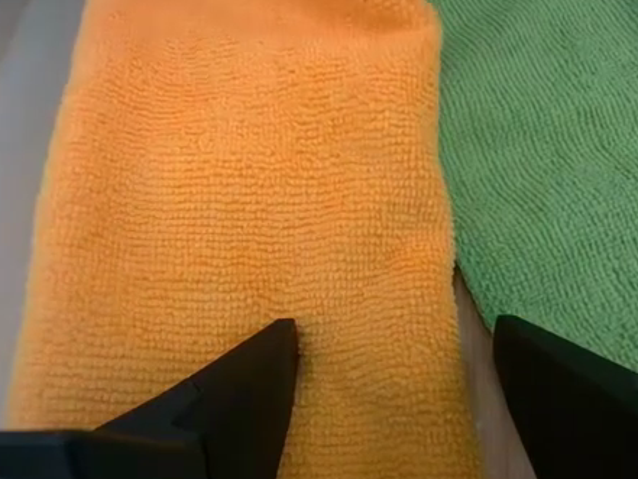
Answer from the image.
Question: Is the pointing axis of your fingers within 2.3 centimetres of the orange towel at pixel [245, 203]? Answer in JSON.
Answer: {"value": false}

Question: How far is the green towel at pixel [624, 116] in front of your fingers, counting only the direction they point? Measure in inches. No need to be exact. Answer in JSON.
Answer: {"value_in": 2}

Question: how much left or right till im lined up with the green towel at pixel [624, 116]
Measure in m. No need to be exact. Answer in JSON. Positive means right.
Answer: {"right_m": 0.07}

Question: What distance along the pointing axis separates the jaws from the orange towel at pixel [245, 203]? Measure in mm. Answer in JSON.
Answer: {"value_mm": 21}

